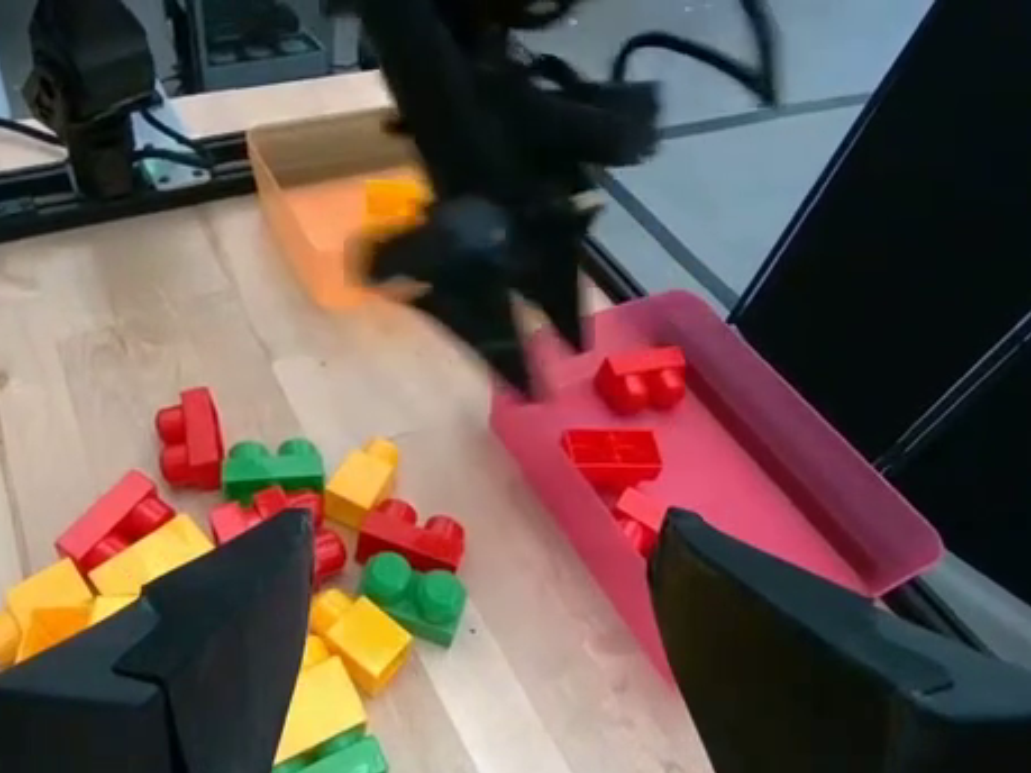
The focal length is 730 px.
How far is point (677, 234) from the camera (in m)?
2.13
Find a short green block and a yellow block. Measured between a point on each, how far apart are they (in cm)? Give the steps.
Short green block: pixel (259, 470), depth ~ 45.6 cm
Yellow block: pixel (174, 542), depth ~ 41.8 cm
Offset in the image plane ~ 5.6 cm
Depth offset = 45.6 - 41.8 = 3.8 cm
Distance = sqrt(offset in the image plane**2 + depth offset**2) = sqrt(5.6**2 + 3.8**2) = 6.8 cm
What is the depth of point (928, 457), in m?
1.44
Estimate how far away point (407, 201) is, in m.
0.63
